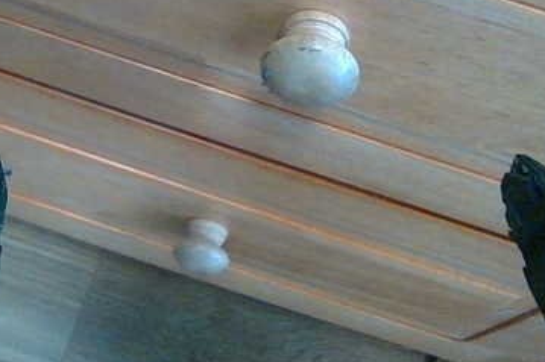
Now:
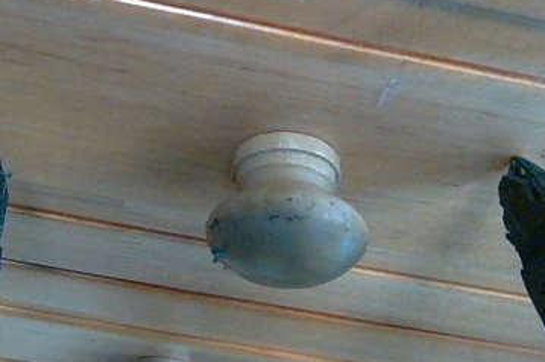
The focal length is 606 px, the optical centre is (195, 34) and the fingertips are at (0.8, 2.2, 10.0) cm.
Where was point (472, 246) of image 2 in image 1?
[438, 118]
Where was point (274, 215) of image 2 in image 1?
[302, 48]
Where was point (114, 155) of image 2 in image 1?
[207, 20]
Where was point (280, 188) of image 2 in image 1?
[308, 36]
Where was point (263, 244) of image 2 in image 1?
[294, 65]
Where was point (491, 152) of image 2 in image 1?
[445, 37]
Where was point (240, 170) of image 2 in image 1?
[286, 31]
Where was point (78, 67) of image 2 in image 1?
out of view
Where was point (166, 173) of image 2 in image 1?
[238, 38]
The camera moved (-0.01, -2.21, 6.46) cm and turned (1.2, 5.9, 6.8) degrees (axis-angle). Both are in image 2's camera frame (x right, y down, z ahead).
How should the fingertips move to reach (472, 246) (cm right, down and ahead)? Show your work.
In image 1: (438, 118)
Lens distortion: small
With the camera's turn undone = (438, 118) rotated by (-1.2, -5.9, -6.8) degrees = (377, 103)
Shift in y = 103 - 246 = -143 px
Pixels from centre = 103 - 34 = 69 px
Depth = (focal length × move down - pixels from centre × move ahead) / shift = (606 × (-2.21) - 69 × 6.46) / (-143) = (-1339.26 - 445.74) / (-143) = -1785 / (-143) = 12.5 cm
Right of the camera = (x - centre x) × depth / focal length = (472 - 195) × 12.5 / 606 = 5.7 cm
Down from the camera = (y - centre y) × depth / focal length = (246 - 34) × 12.5 / 606 = 4.4 cm
Offset = (right, down, depth) - fingertips = (5.7, 4.4, 12.5) - (0.8, 2.2, 10.0) = (4.9, 2.2, 2.5) cm
If I closed now, would that point be between the fingertips? no
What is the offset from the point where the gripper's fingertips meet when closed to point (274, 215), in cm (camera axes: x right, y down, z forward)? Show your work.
In image 1: (302, 48)
Lens distortion: small
With the camera's turn undone = (302, 48) rotated by (-1.2, -5.9, -6.8) degrees = (240, 51)
Shift in y = 51 - 215 = -164 px
Pixels from centre = 51 - 34 = 17 px
Depth = (focal length × move down - pixels from centre × move ahead) / shift = (606 × (-2.21) - 17 × 6.46) / (-164) = (-1339.26 - 109.82) / (-164) = -1449.08 / (-164) = 8.8 cm
Right of the camera = (x - centre x) × depth / focal length = (274 - 195) × 8.8 / 606 = 1.1 cm
Down from the camera = (y - centre y) × depth / focal length = (215 - 34) × 8.8 / 606 = 2.6 cm
Offset = (right, down, depth) - fingertips = (1.1, 2.6, 8.8) - (0.8, 2.2, 10.0) = (0.3, 0.4, -1.2) cm
If I closed now, would that point be between the fingertips? yes
